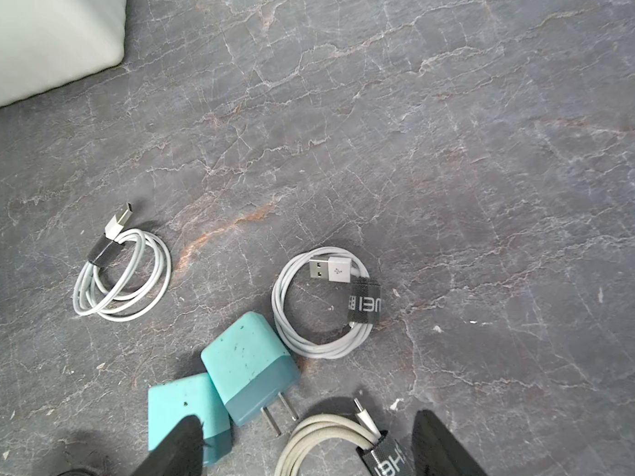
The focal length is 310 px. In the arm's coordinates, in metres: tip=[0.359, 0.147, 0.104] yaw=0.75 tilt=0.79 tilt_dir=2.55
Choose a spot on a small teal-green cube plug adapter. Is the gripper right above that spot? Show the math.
Small teal-green cube plug adapter: pixel (248, 361)
Going straight down, the gripper lands at: (339, 405)
Offset right in the picture ≈ -0.047 m
Offset up in the picture ≈ 0.023 m
Picture right, in the arm's axes = (cos(yaw), sin(yaw)) = (cos(0.75), sin(0.75)) = (0.732, 0.682)
Picture up, in the arm's axes = (-sin(yaw), cos(yaw)) = (-0.682, 0.732)
Move = offset right × picture right + offset up × picture up = -0.047 × (0.732, 0.682) + 0.023 × (-0.682, 0.732) = (-0.050, -0.015) m
Goal = tip + move = (0.359, 0.147) + (-0.050, -0.015) = (0.309, 0.132) m
Distance to move = √((-0.050)² + (-0.015)²) = 0.052 m
Lined up (within 0.02 m)? 0.052 ≥ 0.02, so no
